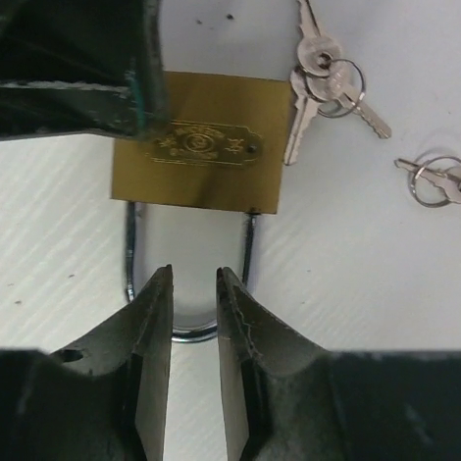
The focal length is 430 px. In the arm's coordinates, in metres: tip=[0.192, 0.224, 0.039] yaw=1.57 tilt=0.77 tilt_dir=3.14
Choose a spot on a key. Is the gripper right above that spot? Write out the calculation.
Key: pixel (308, 105)
Spot straight below the gripper: (194, 256)
Offset right in the image: about 0.047 m
Offset up in the image: about 0.063 m
Image right, in the arm's axes = (cos(yaw), sin(yaw)) = (cos(1.57), sin(1.57)) = (0.001, 1.000)
Image up, in the arm's axes = (-sin(yaw), cos(yaw)) = (-1.000, 0.001)
Move = offset right * image right + offset up * image up = 0.047 * (0.001, 1.000) + 0.063 * (-1.000, 0.001) = (-0.063, 0.047) m
Target = tip + move = (0.192, 0.224) + (-0.063, 0.047) = (0.129, 0.271) m
Distance to move = sqrt((-0.063)^2 + 0.047^2) = 0.079 m
Lined up (within 0.02 m)? 0.079 >= 0.02, so no
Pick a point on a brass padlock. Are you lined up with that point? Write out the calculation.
Brass padlock: pixel (207, 167)
Spot straight below the gripper: (194, 256)
Offset right in the image: about 0.005 m
Offset up in the image: about 0.038 m
Image right, in the arm's axes = (cos(yaw), sin(yaw)) = (cos(1.57), sin(1.57)) = (0.001, 1.000)
Image up, in the arm's axes = (-sin(yaw), cos(yaw)) = (-1.000, 0.001)
Move = offset right * image right + offset up * image up = 0.005 * (0.001, 1.000) + 0.038 * (-1.000, 0.001) = (-0.038, 0.005) m
Target = tip + move = (0.192, 0.224) + (-0.038, 0.005) = (0.154, 0.229) m
Distance to move = sqrt((-0.038)^2 + 0.005^2) = 0.038 m
Lined up (within 0.02 m)? 0.038 >= 0.02, so no
